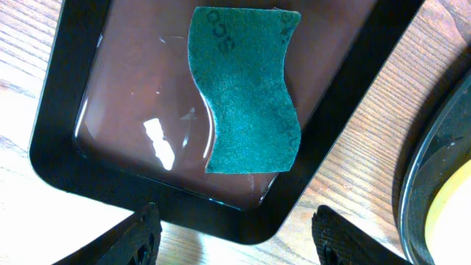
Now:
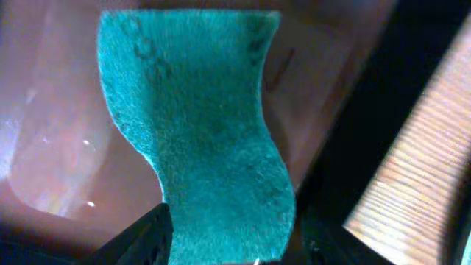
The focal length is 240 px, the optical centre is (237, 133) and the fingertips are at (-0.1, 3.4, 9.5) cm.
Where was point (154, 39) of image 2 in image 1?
[226, 25]
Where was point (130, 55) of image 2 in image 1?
[210, 34]
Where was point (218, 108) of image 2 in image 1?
[259, 69]
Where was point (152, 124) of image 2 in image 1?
[218, 78]
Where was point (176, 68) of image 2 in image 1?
[238, 43]
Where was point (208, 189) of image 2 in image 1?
[249, 122]
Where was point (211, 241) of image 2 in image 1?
[247, 157]
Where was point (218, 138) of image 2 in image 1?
[257, 88]
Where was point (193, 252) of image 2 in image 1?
[235, 164]
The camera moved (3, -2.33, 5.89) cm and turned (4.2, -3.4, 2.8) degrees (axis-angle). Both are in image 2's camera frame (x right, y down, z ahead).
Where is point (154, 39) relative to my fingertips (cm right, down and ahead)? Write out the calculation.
Same point in image 1: (226, 25)
Lens distortion: small
Corrected for the turn = (226, 25) rotated by (-4.2, 3.4, -2.8) degrees = (236, 46)
Parallax in x = 236 - 154 = 82 px
Pixels from centre = 236 - 237 = -1 px
Depth = (focal length · move right - pixels from centre · move ahead) / parallax = (240 · 3 - (-1) · 5.89) / 82 = (720 - (-5.89)) / 82 = 725.89 / 82 = 8.9 cm
Right of the camera = (x - centre x) · depth / focal length = (154 - 237) · 8.9 / 240 = -3.1 cm
Down from the camera = (y - centre y) · depth / focal length = (39 - 133) · 8.9 / 240 = -3.5 cm
From the fingertips = (right, down, depth) - fingertips = (-3.1, -3.5, 8.9) - (-0.1, 3.4, 9.5) = (-3.0, -6.9, -0.6) cm
Would closing now pinch that exact spot? no
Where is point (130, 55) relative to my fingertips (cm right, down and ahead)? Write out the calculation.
Same point in image 1: (210, 34)
Lens distortion: small
Corrected for the turn = (210, 34) rotated by (-4.2, 3.4, -2.8) degrees = (221, 56)
Parallax in x = 221 - 130 = 91 px
Pixels from centre = 221 - 237 = -16 px
Depth = (focal length · move right - pixels from centre · move ahead) / parallax = (240 · 3 - (-16) · 5.89) / 91 = (720 - (-94.24)) / 91 = 814.24 / 91 = 8.9 cm
Right of the camera = (x - centre x) · depth / focal length = (130 - 237) · 8.9 / 240 = -4.0 cm
Down from the camera = (y - centre y) · depth / focal length = (55 - 133) · 8.9 / 240 = -2.9 cm
From the fingertips = (right, down, depth) - fingertips = (-4.0, -2.9, 8.9) - (-0.1, 3.4, 9.5) = (-3.9, -6.3, -0.6) cm
Would closing now pinch that exact spot? no
